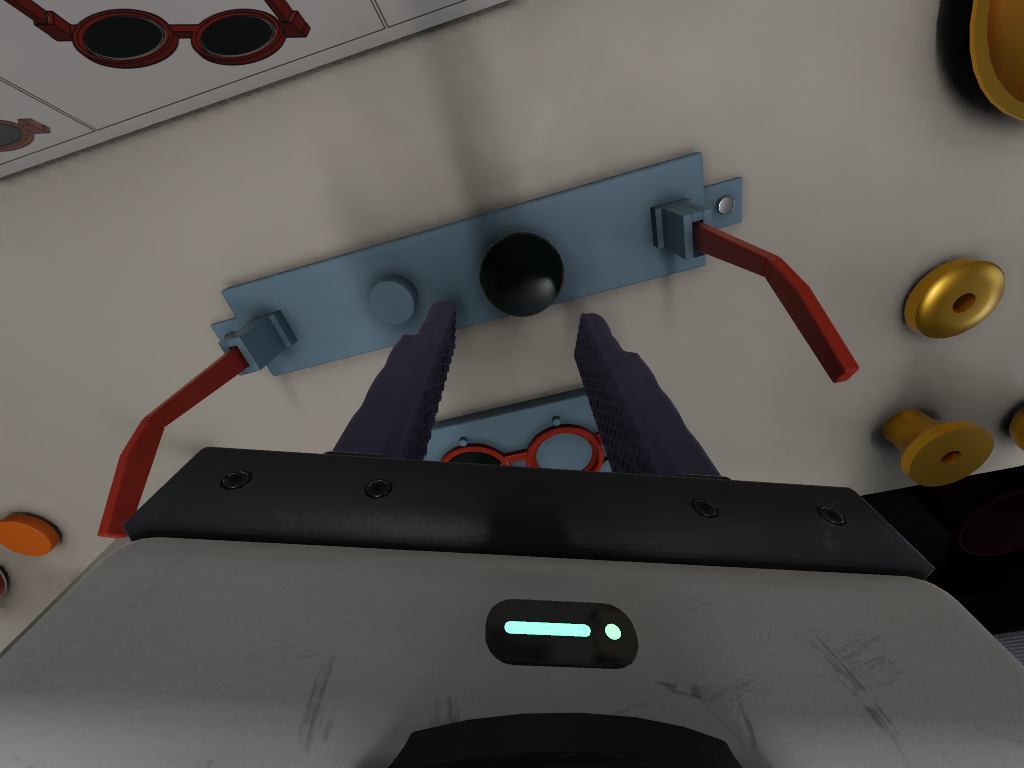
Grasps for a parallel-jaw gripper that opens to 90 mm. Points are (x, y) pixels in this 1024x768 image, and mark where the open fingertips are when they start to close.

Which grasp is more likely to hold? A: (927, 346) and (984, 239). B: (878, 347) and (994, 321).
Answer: A

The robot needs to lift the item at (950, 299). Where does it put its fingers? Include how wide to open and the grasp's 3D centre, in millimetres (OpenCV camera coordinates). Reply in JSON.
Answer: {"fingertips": [[904, 346], [991, 239]], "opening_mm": 70, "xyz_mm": [267, -54, 254]}

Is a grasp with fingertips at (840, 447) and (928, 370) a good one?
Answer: No

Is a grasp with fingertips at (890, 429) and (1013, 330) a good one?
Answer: No

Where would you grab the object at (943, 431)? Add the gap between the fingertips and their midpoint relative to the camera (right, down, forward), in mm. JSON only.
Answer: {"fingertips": [[869, 465], [960, 395]], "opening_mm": 71, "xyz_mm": [289, 34, 297]}

